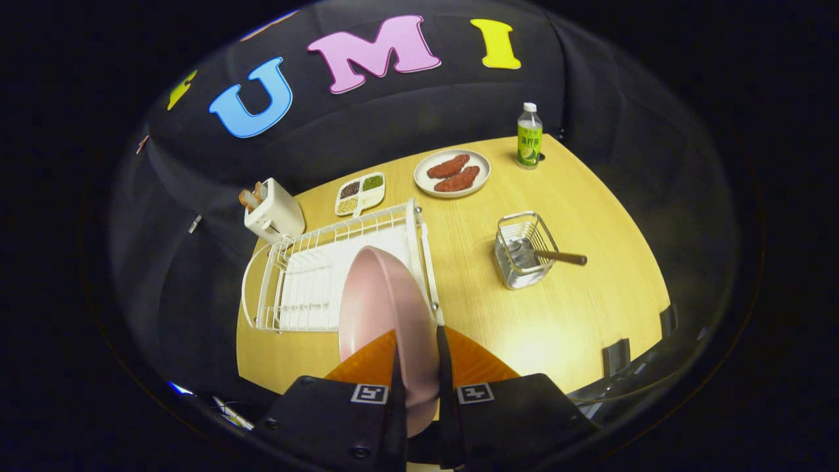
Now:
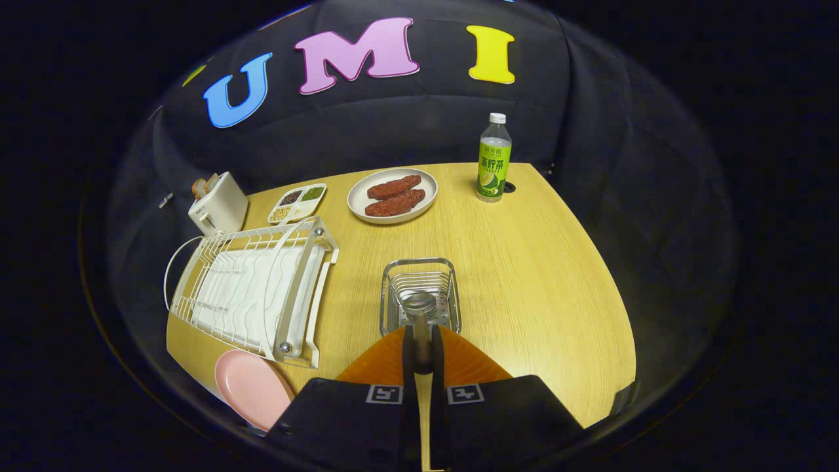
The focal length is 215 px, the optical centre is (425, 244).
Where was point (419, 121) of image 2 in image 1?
[448, 107]
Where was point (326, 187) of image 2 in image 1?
[384, 175]
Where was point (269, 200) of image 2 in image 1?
[323, 197]
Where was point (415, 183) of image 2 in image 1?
[466, 161]
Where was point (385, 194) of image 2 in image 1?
[445, 173]
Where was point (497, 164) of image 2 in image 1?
[534, 141]
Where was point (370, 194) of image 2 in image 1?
[431, 175]
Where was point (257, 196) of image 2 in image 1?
[304, 197]
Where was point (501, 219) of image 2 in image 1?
[542, 183]
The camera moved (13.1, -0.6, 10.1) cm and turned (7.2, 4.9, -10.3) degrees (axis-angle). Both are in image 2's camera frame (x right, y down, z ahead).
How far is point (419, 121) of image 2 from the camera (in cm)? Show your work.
Same point in image 1: (448, 107)
Lens distortion: too large to triangulate
Depth by eye ≈ 55.8 cm
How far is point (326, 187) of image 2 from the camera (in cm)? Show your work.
Same point in image 1: (384, 175)
Lens distortion: too large to triangulate
Depth by eye ≈ 56.3 cm
